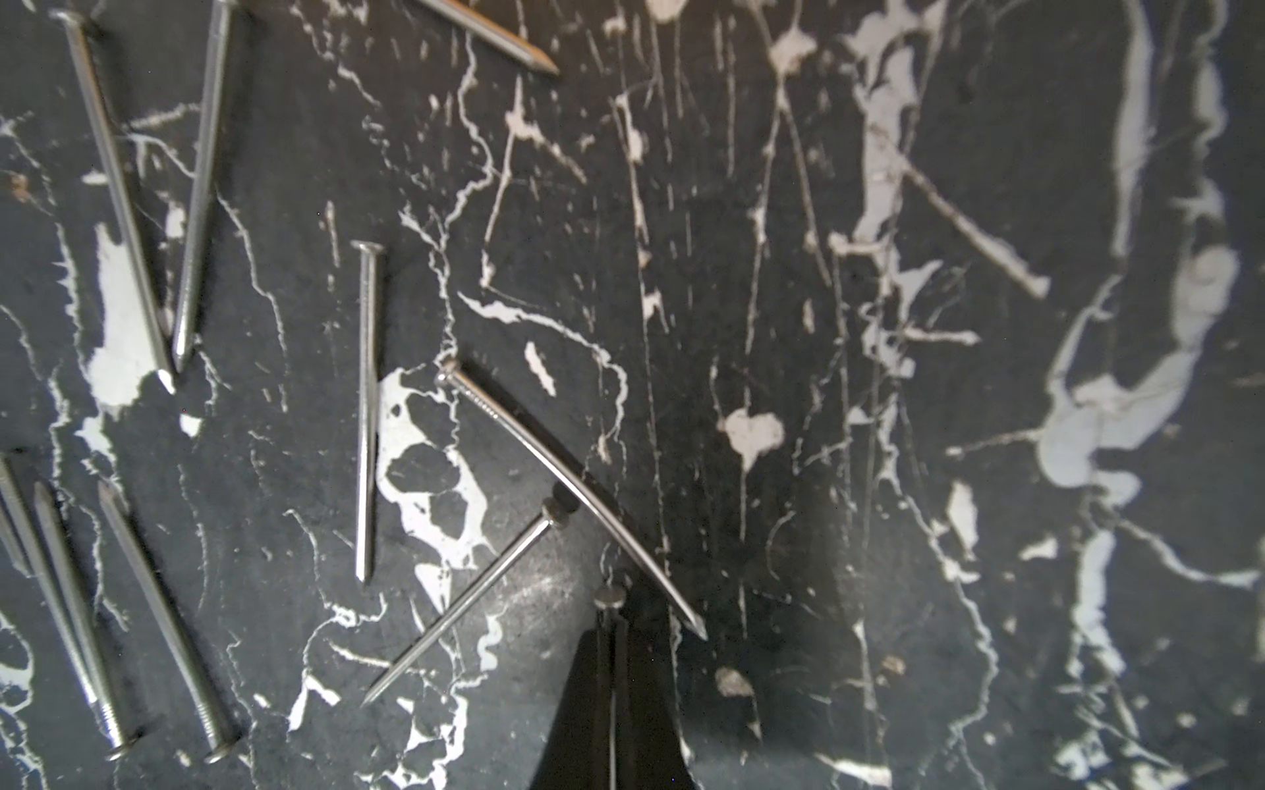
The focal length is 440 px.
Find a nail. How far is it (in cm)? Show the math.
Pixel: (454, 376)
Edges: (442, 365), (702, 618)
Size in the image = √((702 − 442)² + (618 − 365)²) = 363 px
Actual size ≈ 6.7 cm
Depth = focal length × actual size ÷ size in the image = 440 × 6.7 ÷ 363 = 8.1 cm
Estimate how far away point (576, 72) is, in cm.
7.3
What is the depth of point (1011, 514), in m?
0.07
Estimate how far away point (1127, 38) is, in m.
0.06
